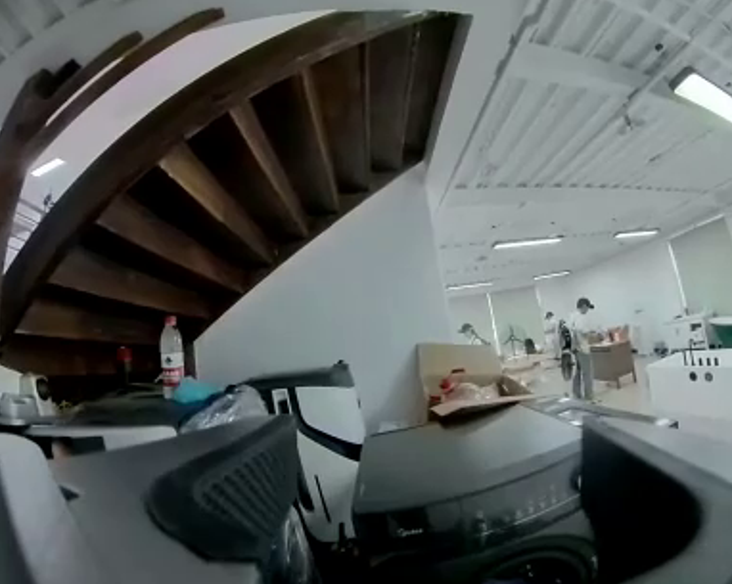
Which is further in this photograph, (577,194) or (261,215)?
(577,194)

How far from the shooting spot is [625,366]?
347.7 cm

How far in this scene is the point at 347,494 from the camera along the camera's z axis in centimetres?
122.7

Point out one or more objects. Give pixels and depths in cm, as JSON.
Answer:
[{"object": "washing machine", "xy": [481, 510], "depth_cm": 44.9}]

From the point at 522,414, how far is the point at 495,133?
199.9 cm

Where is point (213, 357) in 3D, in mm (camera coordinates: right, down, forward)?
(-1016, 426, 1878)

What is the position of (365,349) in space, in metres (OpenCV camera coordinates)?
(-0.011, 0.378, 1.910)

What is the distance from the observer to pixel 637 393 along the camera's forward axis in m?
2.930

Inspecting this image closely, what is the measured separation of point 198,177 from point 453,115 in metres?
1.311

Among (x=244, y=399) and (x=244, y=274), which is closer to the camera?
(x=244, y=399)

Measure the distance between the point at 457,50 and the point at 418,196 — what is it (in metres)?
1.122

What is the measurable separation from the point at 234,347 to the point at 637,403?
14.973ft

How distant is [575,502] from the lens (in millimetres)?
432

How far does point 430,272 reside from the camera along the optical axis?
202.2 cm

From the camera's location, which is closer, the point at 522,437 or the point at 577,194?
the point at 522,437

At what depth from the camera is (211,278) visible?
151.9 cm

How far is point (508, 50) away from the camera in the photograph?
0.971 metres

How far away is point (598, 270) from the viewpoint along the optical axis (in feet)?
14.723
